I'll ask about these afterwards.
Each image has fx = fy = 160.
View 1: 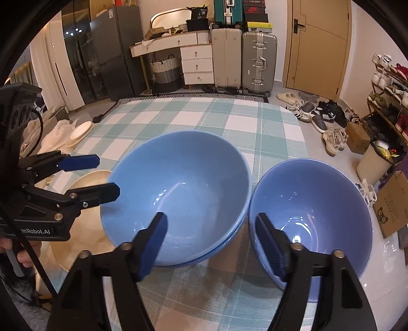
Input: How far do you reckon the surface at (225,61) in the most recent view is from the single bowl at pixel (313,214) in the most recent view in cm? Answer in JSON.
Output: {"value_cm": 185.5}
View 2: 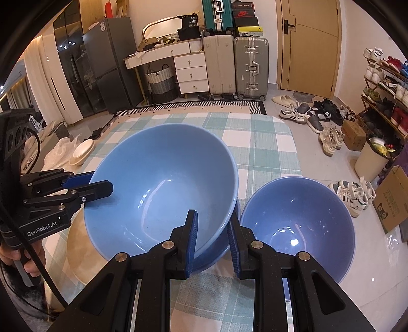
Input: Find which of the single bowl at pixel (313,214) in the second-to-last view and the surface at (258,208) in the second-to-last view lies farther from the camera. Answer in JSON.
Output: {"value": "single bowl at pixel (313,214) in the second-to-last view"}
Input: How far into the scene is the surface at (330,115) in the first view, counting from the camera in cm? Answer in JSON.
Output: {"value_cm": 126.2}
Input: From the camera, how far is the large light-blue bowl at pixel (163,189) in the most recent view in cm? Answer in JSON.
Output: {"value_cm": 21.3}
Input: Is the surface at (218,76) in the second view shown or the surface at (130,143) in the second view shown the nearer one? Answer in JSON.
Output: {"value": "surface at (130,143) in the second view shown"}
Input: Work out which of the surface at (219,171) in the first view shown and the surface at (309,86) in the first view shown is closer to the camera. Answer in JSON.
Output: {"value": "surface at (219,171) in the first view shown"}
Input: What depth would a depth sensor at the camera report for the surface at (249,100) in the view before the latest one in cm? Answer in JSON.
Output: {"value_cm": 158.1}
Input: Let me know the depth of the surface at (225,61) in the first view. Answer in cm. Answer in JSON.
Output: {"value_cm": 144.9}
